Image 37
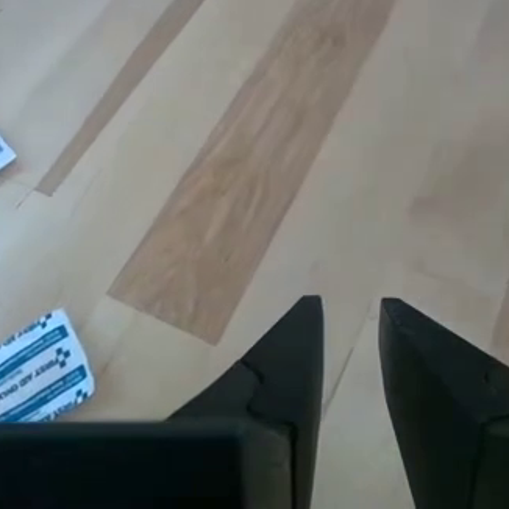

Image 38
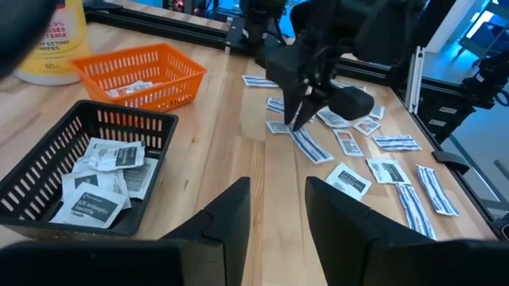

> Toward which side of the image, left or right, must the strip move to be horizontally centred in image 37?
Right.
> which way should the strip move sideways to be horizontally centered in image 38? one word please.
Left.
